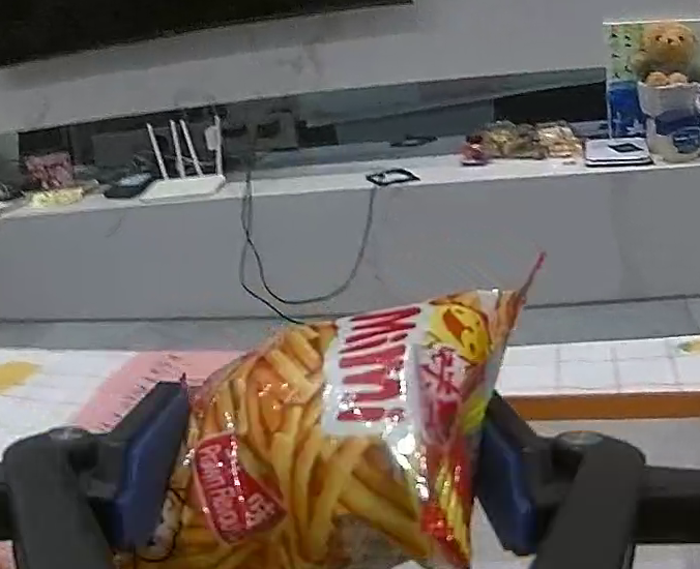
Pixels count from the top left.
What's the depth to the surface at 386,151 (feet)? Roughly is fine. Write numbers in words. six feet
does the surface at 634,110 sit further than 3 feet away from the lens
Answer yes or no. yes
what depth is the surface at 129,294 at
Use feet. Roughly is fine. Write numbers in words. six feet
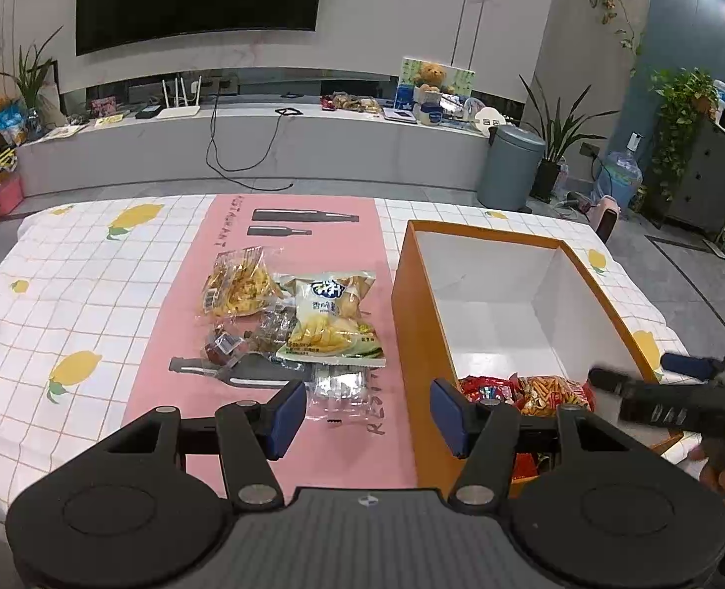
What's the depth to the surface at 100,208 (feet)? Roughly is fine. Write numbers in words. two feet
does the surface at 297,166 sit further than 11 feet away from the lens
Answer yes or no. no
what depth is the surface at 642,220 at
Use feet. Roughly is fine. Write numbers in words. seven feet
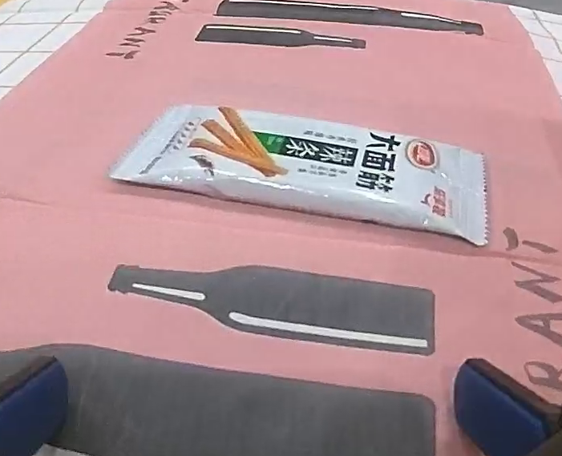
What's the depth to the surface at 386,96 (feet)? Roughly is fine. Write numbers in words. one foot
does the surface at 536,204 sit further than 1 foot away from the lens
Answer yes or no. no
